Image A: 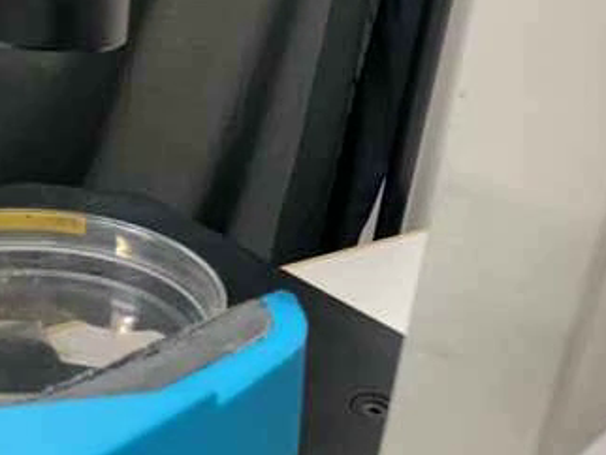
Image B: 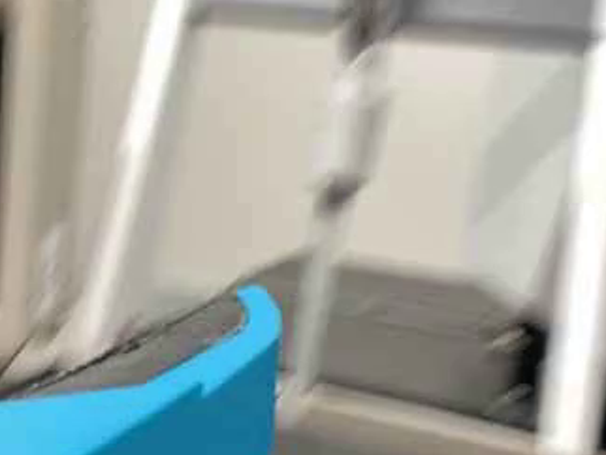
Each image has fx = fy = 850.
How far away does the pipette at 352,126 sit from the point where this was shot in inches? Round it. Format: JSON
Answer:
{"result_in": 18}
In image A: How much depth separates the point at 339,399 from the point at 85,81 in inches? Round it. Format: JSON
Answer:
{"result_in": 22}
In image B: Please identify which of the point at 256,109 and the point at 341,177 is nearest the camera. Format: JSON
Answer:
{"result": "point at 341,177"}
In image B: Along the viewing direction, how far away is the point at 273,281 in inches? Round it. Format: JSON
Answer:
{"result_in": 31}
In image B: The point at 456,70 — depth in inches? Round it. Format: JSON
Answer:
{"result_in": 45}
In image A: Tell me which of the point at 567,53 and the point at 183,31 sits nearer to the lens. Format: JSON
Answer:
{"result": "point at 567,53"}
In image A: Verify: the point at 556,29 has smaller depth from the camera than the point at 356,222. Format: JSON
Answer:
{"result": true}
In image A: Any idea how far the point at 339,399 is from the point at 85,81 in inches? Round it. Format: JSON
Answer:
{"result_in": 25}
